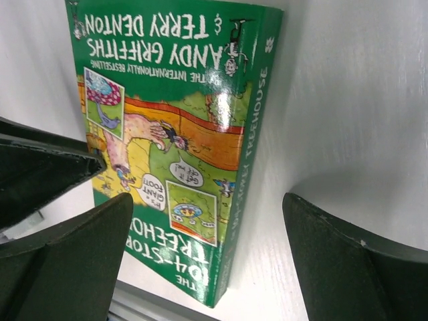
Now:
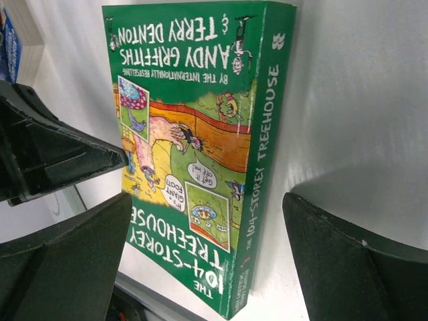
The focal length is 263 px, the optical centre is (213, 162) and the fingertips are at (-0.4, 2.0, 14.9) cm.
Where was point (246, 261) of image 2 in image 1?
[229, 251]
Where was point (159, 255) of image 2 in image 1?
[138, 252]
